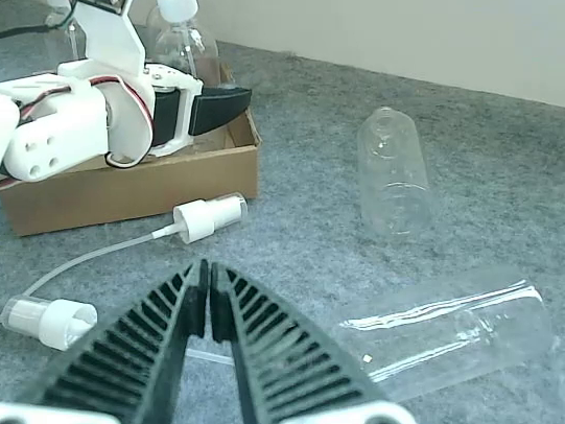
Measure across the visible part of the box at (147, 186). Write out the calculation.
Physical size ≈ 15.3 cm
Edge pixels: (12, 229), (258, 152)
Size in pixels = √((258 − 12)² + (229 − 152)²) = 258 px
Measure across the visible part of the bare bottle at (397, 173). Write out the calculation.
Physical size ≈ 4.7 cm
Edge pixels: (359, 176), (426, 171)
Size in pixels = √((426 − 359)² + (176 − 171)²) = 67 px
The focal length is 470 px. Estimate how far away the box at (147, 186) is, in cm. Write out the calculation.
Depth = focal length × physical size / size in pixels = 470 × 15.3 / 258 = 27.9 cm
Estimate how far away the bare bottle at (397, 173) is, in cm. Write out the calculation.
Depth = focal length × physical size / size in pixels = 470 × 4.7 / 67 = 33.0 cm
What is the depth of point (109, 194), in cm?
27.8
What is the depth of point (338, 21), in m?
0.439
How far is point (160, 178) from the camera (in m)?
0.277
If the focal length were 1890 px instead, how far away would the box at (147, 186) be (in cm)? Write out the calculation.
Depth = focal length × physical size / size in pixels = 1890 × 15.3 / 258 = 112.1 cm
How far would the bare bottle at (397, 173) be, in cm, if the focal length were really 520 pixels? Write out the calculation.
Depth = focal length × physical size / size in pixels = 520 × 4.7 / 67 = 36.5 cm
